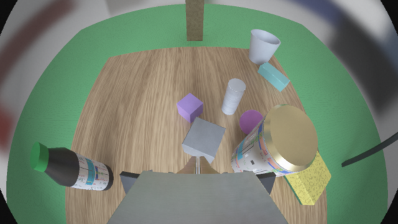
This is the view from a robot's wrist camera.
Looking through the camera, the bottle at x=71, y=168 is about 8.9 centimetres away.
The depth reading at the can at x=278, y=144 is 8.8 centimetres.
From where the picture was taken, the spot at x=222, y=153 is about 20.4 centimetres away.
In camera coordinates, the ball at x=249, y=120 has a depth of 19.2 centimetres.
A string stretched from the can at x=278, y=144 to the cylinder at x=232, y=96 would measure 11.8 centimetres.
